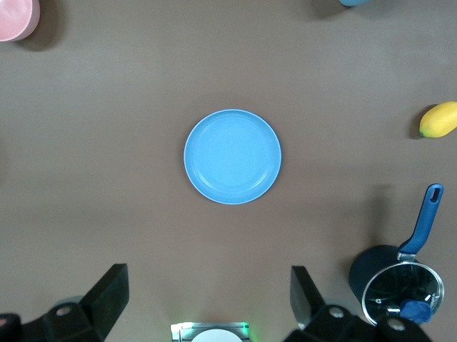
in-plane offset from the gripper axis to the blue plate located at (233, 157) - 2.1 cm right and 4.2 cm up
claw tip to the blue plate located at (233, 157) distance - 42.9 cm
